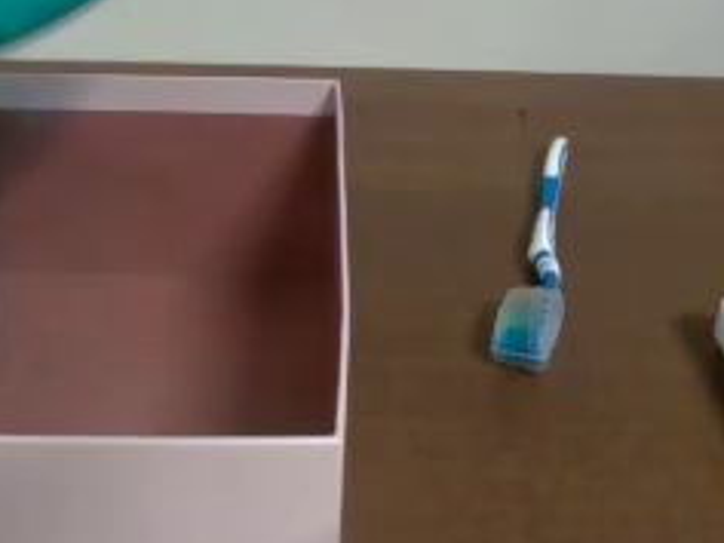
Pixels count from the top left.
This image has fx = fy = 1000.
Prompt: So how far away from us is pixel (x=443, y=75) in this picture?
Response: In camera coordinates, pixel (x=443, y=75) has a depth of 61.4 cm.

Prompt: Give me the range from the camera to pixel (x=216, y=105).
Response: Pixel (x=216, y=105) appears at a camera distance of 37.3 cm.

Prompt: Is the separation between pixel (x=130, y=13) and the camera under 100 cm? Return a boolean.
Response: True

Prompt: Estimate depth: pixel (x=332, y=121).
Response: The depth of pixel (x=332, y=121) is 36.9 cm.

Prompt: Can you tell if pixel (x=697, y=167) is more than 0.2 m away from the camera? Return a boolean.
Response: True

